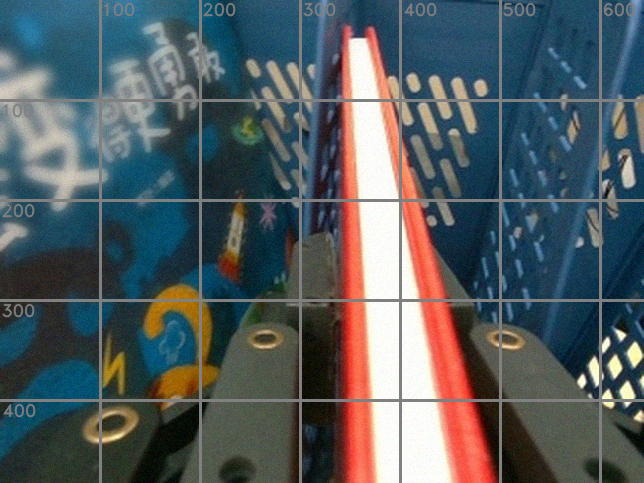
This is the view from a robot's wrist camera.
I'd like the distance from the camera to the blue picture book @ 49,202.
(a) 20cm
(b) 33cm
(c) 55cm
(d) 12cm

d

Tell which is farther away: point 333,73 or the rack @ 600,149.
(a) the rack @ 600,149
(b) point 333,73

b

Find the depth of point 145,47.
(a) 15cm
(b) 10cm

a

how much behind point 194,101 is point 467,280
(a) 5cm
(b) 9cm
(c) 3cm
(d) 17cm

b

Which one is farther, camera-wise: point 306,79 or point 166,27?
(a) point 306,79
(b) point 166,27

a

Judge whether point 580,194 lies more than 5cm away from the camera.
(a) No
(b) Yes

b

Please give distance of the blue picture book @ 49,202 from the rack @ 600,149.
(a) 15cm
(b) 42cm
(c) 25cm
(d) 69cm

a

